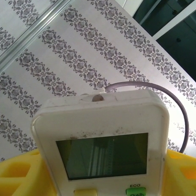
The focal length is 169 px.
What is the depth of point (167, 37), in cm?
196.7
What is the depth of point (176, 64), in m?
0.794
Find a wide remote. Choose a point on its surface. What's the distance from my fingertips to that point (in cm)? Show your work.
Where the fingertips would meet: pixel (106, 156), depth ≈ 9.4 cm
Wide remote: pixel (102, 136), depth ≈ 6.7 cm
Forward = object depth - fingertip depth = 6.7 - 9.4 = -2.7 cm
Right of the fingertips ≈ -0.2 cm
Down from the fingertips ≈ -1.8 cm
Distance = √(forward² + right² + down²) = √((-2.7)² + (-0.2)² + (-1.8)²) = 3.3 cm
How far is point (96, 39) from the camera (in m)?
0.744
